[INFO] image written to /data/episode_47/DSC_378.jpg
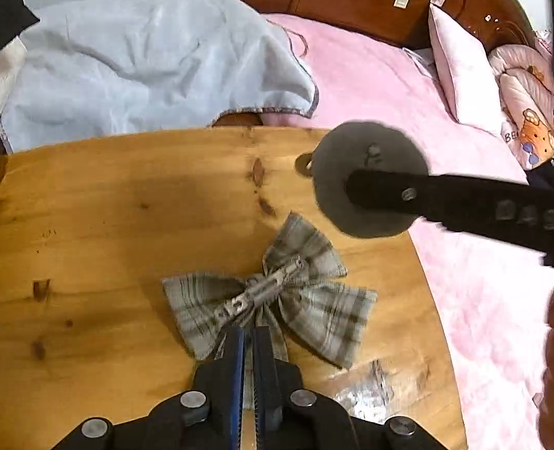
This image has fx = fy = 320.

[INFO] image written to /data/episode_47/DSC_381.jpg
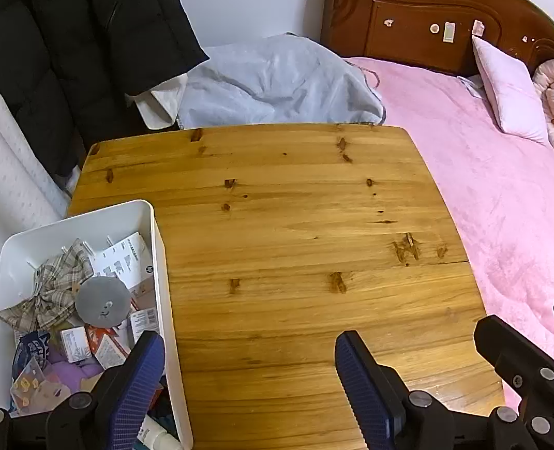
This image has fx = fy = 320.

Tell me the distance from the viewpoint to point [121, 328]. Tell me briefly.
It's about 0.325m away.
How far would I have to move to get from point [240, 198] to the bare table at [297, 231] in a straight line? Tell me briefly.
~0.101m
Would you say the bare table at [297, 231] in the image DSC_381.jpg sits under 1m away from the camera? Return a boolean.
true
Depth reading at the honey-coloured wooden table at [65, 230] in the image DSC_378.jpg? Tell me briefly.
Roughly 0.228m.
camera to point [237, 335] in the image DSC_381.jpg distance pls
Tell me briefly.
Maybe 0.362m.
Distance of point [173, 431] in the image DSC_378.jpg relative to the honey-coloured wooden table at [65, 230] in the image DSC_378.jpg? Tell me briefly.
0.233m or so.
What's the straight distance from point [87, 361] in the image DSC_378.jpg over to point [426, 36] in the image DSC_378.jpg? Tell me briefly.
I get 1.177m.
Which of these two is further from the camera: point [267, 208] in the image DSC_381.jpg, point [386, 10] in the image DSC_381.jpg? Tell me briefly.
It's point [386, 10] in the image DSC_381.jpg.
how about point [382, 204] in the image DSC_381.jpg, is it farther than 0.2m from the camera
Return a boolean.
true
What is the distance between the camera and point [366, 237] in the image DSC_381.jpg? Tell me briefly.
Roughly 0.454m.
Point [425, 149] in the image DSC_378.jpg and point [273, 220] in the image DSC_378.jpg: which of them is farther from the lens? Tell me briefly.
Point [425, 149] in the image DSC_378.jpg.
